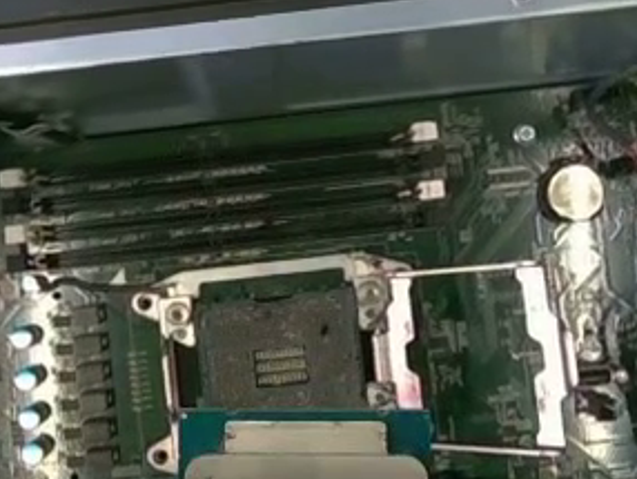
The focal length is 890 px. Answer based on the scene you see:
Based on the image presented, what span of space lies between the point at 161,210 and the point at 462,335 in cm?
11.9

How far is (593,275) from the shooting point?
33.3 cm

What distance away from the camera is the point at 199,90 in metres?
0.28

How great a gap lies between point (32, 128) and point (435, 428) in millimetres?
180

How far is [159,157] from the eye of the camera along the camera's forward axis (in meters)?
0.32

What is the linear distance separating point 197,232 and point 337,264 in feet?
0.17

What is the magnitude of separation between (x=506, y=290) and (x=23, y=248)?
0.17m

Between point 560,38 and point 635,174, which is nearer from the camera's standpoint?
point 560,38

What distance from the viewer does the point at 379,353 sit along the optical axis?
321 millimetres

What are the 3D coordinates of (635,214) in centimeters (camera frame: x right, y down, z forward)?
(11.6, -0.9, 33.5)

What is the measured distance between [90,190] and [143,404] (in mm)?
81

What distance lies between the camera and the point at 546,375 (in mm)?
331

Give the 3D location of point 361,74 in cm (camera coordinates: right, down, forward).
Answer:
(1.3, -5.2, 27.6)

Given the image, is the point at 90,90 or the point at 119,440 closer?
the point at 90,90

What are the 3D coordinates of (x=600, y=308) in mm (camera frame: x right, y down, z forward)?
(102, 25, 333)

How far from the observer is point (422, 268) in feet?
1.08

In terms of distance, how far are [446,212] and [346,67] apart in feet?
0.28

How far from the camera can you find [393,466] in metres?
0.16

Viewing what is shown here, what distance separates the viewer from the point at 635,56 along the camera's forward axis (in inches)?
11.73

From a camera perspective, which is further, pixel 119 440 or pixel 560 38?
pixel 119 440

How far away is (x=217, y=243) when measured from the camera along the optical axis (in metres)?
0.32
